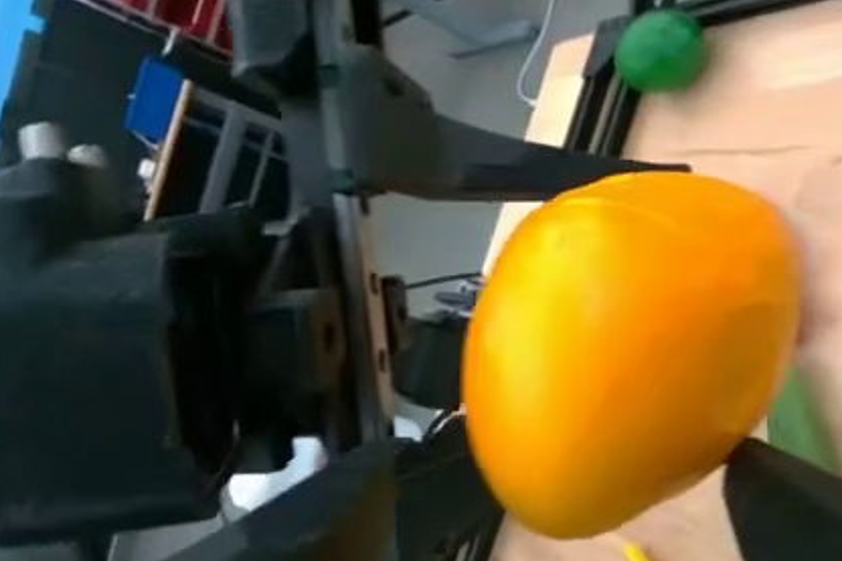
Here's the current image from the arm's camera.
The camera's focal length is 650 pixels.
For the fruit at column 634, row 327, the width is 2.2 inches.
